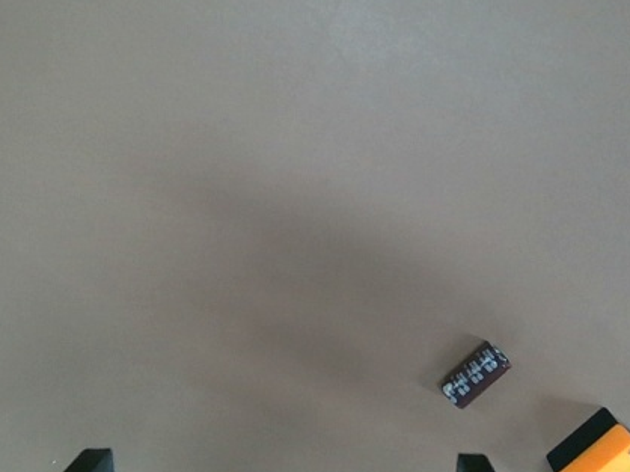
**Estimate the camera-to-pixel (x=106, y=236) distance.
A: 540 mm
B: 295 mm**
A

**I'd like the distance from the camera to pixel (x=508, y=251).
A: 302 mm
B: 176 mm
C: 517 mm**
C

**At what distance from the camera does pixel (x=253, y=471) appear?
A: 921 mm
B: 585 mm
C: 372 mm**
B

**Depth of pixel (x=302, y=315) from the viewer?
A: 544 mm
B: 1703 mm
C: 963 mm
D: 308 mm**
A

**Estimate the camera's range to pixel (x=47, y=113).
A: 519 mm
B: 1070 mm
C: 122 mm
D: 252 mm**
A

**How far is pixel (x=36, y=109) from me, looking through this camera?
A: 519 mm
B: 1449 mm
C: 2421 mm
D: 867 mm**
A

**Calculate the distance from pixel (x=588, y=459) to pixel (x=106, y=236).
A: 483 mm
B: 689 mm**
A

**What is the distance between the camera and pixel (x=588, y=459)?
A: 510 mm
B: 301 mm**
A

